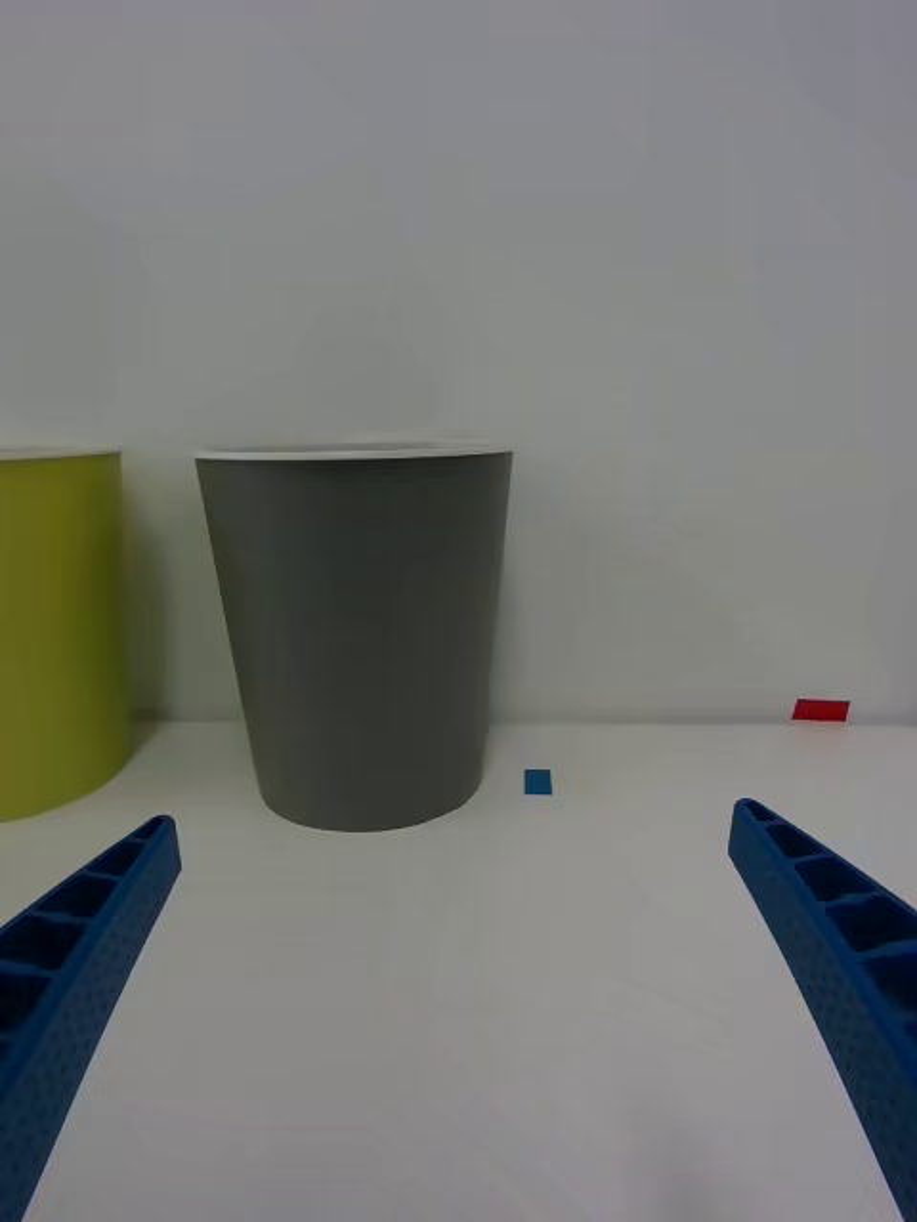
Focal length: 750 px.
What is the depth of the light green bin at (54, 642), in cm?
48.8
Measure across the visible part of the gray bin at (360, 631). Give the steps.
Actual size ≈ 16.2 cm
Edge pixels: (230, 637), (493, 637)
Size in the image = 493 - 230 = 263 px
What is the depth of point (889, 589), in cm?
58.3
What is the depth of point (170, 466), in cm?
57.6
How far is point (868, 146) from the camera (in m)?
0.497
